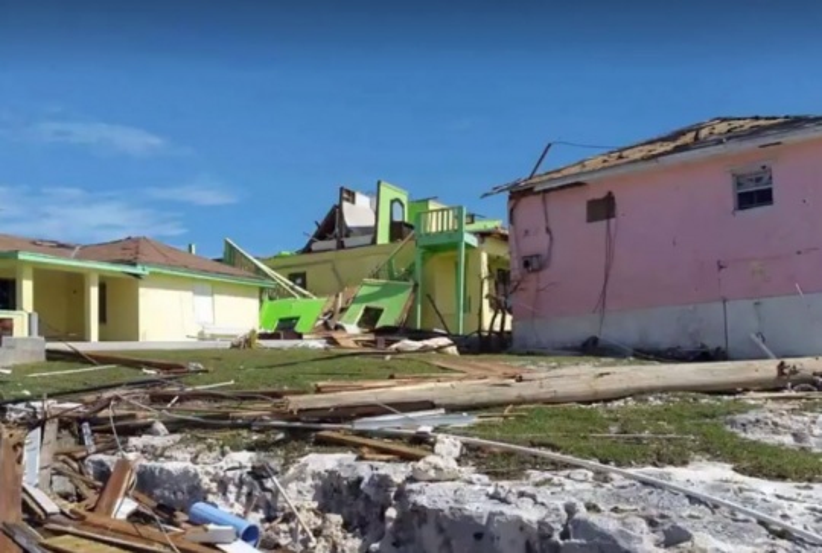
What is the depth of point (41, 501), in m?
6.465
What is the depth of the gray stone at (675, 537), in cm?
471.1
